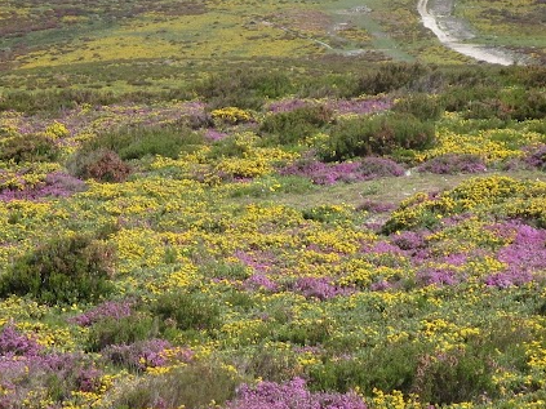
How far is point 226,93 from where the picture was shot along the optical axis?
41118 mm

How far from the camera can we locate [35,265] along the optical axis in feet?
61.0

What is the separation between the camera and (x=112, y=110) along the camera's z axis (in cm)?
4112

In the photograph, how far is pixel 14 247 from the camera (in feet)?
68.6

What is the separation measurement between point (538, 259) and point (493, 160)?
872 cm

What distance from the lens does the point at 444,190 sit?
24130mm

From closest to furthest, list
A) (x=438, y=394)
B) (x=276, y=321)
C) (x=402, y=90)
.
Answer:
(x=438, y=394)
(x=276, y=321)
(x=402, y=90)

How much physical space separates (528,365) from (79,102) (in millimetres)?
32906

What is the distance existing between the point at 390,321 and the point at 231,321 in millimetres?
2860

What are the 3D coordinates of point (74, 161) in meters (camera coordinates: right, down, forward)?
(-6.23, -1.32, 29.03)

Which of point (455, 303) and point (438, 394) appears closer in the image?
point (438, 394)

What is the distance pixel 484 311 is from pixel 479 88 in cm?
2136

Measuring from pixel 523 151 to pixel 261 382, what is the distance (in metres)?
16.6

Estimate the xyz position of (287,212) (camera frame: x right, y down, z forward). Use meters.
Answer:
(0.38, 0.21, 23.16)

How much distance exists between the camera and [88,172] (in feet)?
90.9

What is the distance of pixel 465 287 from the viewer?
1734 centimetres

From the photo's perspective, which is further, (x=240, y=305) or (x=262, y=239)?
(x=262, y=239)

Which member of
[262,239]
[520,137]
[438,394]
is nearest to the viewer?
[438,394]

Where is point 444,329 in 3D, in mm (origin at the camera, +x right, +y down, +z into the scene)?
(2950, 2146, 15288)

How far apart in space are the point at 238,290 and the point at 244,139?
13870 millimetres

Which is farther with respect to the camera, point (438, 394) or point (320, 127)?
point (320, 127)

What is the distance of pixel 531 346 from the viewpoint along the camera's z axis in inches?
563

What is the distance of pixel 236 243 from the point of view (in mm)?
20709
